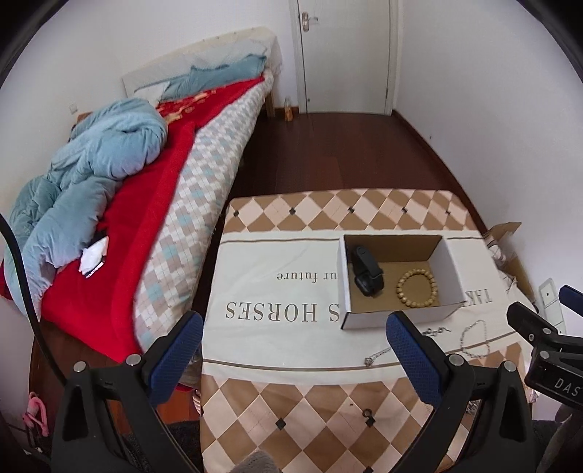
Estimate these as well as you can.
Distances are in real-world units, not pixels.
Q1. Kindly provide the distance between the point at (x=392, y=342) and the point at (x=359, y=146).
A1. 1624 mm.

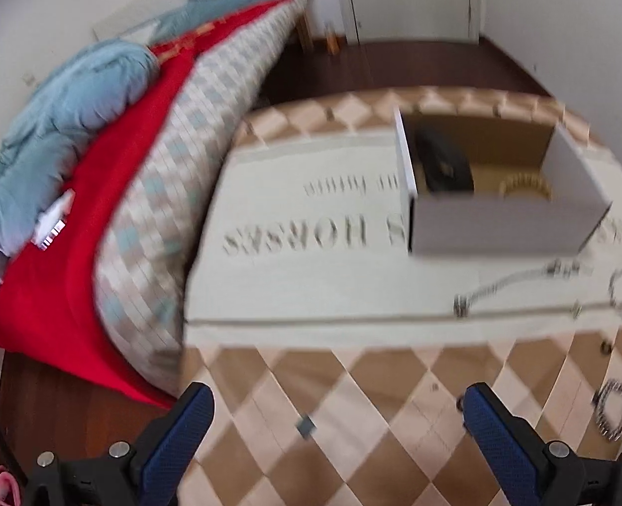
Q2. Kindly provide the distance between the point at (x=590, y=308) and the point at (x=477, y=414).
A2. 212 mm.

